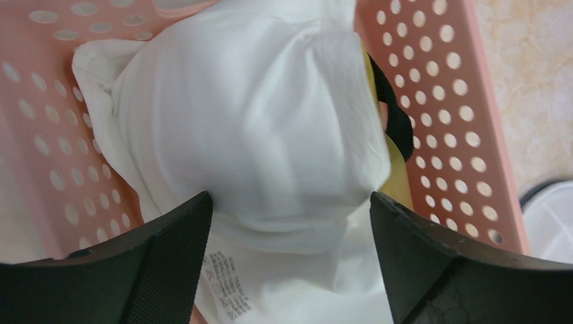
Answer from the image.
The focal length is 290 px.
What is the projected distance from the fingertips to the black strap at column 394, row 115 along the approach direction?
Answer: 5.1 centimeters
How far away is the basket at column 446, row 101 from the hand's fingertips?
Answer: 10.6 centimeters
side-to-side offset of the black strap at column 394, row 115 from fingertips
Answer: 6.1 centimeters to the right
